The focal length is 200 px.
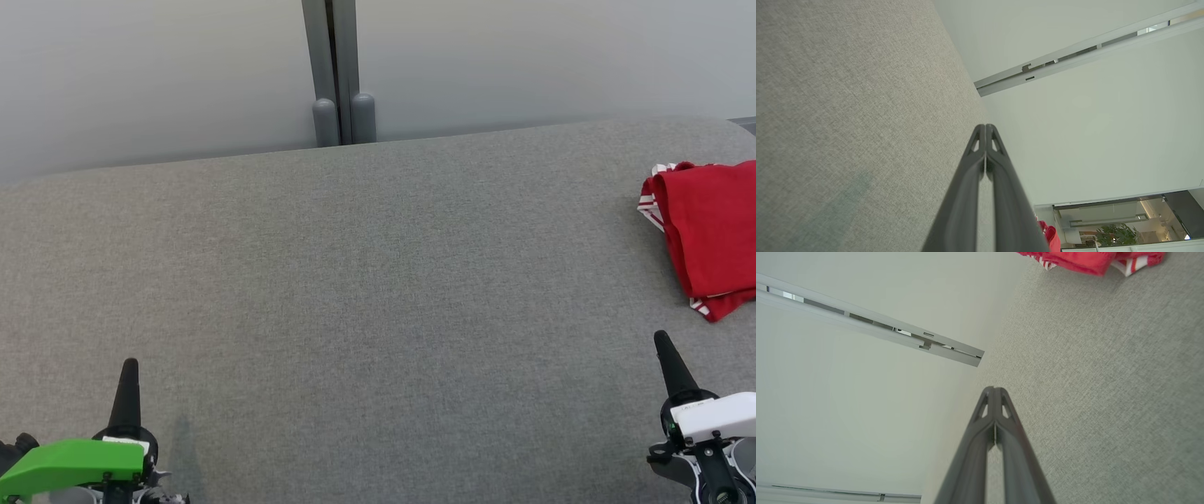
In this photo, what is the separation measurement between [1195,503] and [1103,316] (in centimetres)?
13.8

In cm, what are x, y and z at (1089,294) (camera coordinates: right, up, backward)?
(10.6, 8.0, -18.3)

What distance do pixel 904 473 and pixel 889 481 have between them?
102 millimetres

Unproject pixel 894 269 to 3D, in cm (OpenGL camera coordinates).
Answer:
(-25.7, 32.9, -59.8)

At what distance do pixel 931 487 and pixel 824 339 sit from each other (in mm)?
573

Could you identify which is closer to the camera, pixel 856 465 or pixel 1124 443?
pixel 1124 443

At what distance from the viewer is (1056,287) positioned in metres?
0.238

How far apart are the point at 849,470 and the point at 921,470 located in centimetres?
34.2

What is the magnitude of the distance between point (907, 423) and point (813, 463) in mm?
494

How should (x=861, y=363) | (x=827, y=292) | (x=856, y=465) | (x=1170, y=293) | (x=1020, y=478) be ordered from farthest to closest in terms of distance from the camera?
(x=856, y=465), (x=861, y=363), (x=827, y=292), (x=1170, y=293), (x=1020, y=478)

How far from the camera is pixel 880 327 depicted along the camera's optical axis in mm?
667

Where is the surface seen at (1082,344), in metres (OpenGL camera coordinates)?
(0.094, 0.031, -0.175)

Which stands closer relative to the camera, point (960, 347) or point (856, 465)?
point (960, 347)

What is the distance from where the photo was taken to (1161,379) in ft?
0.374

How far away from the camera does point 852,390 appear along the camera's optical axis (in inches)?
29.82

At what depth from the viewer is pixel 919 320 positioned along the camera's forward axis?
2.259 feet

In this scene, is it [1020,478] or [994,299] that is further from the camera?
[994,299]

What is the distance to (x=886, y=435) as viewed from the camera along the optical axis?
90.3 centimetres

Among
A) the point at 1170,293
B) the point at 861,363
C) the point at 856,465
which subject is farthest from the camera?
the point at 856,465

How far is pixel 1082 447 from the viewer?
15.1 centimetres

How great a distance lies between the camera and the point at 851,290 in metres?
0.611

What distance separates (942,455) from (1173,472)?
47.0cm

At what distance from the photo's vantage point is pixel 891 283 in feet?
2.023
